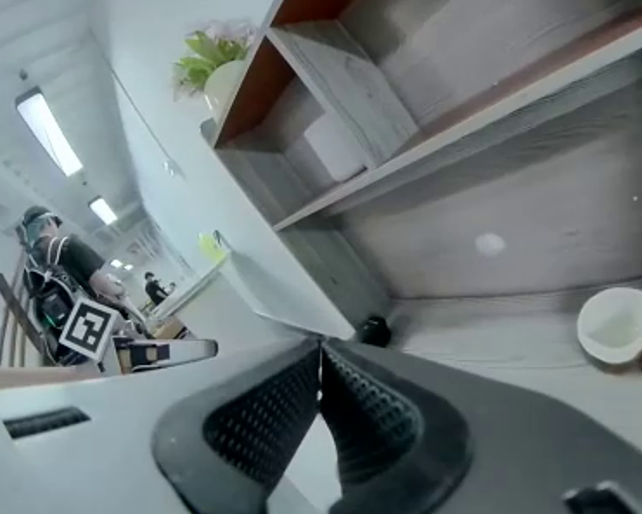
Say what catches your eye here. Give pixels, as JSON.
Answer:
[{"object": "white cup", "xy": [616, 329]}]

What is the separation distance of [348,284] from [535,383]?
0.414 meters

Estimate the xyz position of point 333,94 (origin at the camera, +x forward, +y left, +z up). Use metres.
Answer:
(0.250, -0.013, 0.176)

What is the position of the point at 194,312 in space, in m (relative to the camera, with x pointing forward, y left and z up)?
(1.121, 0.562, -0.258)

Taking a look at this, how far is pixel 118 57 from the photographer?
3.217ft

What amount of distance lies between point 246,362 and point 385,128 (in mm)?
293

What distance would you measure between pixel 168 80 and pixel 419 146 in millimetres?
1042

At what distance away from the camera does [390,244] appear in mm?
545

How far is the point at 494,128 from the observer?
0.252 m

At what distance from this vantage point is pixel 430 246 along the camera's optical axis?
0.480m

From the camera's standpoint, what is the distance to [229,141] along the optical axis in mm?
497

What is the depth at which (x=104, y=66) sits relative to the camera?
1.244m

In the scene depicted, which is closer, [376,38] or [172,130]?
[376,38]

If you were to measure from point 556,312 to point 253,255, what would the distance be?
50.85 inches

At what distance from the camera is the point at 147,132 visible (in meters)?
1.361

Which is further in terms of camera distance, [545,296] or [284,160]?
[284,160]

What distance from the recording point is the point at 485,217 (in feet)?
1.191

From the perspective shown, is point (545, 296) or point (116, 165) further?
point (116, 165)
